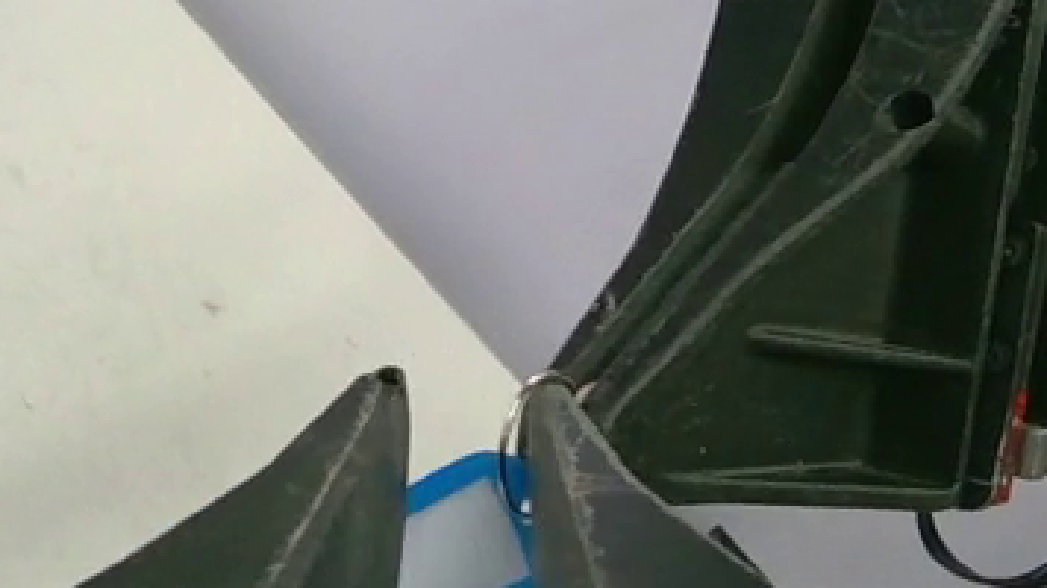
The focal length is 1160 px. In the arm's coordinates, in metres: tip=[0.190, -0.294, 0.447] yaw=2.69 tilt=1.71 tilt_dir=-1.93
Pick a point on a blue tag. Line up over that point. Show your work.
Blue tag: at (466, 580)
Where the gripper would land: below the picture
Offset right in the picture ≈ 0.012 m
Offset up in the picture ≈ -0.013 m (measured parallel to the ground, though from here the point appears above the landing spot)
Picture right, in the arm's axes = (cos(yaw), sin(yaw)) = (cos(2.69), sin(2.69)) = (-0.900, 0.436)
Picture up, in the arm's axes = (-sin(yaw), cos(yaw)) = (-0.436, -0.900)
Move = offset right * picture right + offset up * picture up = 0.012 * (-0.900, 0.436) + (-0.013) * (-0.436, -0.900) = (-0.005, 0.017) m
New position = tip + move = (0.190, -0.294) + (-0.005, 0.017) = (0.185, -0.277) m
Length of the move = sqrt((-0.005)^2 + 0.017^2) = 0.018 m
Lined up to begin with (within 0.02 m)? 0.018 < 0.02, so yes
